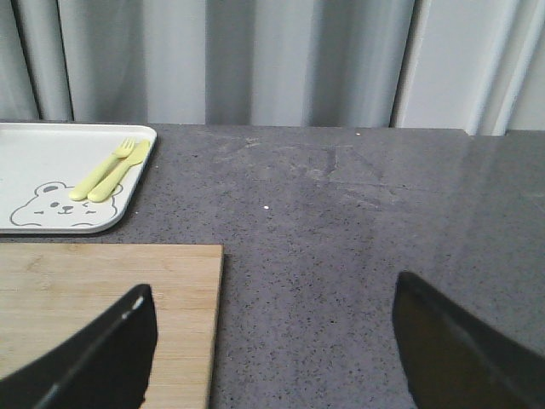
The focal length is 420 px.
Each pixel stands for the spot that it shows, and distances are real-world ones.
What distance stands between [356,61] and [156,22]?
31.8 cm

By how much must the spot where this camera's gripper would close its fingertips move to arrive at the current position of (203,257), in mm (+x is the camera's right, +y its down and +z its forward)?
(-67, 29, 290)

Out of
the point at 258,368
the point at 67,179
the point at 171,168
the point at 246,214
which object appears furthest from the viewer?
the point at 171,168

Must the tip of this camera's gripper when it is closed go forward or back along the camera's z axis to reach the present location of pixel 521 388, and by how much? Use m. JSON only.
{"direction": "back", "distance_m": 0.053}

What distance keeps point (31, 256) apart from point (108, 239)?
72 mm

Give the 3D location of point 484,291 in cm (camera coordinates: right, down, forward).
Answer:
(20.6, 9.3, 40.7)

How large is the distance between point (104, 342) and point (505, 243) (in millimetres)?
486

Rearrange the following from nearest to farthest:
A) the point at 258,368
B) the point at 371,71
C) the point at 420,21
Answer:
1. the point at 258,368
2. the point at 420,21
3. the point at 371,71

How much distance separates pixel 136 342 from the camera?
0.10 meters

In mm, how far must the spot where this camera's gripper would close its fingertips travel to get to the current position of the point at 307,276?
304

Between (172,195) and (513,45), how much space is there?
0.55 metres

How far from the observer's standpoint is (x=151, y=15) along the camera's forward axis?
64.2cm

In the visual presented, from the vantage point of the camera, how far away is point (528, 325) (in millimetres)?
375

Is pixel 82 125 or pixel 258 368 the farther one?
pixel 82 125

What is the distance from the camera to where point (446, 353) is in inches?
3.39

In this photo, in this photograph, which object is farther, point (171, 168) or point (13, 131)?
point (13, 131)

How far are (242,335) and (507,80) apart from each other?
1.909 feet

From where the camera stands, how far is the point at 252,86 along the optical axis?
69.5 centimetres

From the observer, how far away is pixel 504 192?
0.56 m

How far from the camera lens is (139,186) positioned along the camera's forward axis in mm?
538

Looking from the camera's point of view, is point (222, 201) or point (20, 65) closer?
point (222, 201)

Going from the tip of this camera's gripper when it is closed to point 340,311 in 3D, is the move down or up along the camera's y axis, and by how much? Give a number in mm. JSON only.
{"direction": "down", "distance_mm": 73}

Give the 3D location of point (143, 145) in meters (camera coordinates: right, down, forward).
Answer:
(-0.185, -0.072, 0.614)

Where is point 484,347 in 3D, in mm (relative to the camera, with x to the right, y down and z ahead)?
(39, 28, 77)

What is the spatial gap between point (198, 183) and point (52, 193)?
0.17m

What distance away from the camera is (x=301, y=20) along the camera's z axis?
636 mm

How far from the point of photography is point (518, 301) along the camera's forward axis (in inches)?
15.66
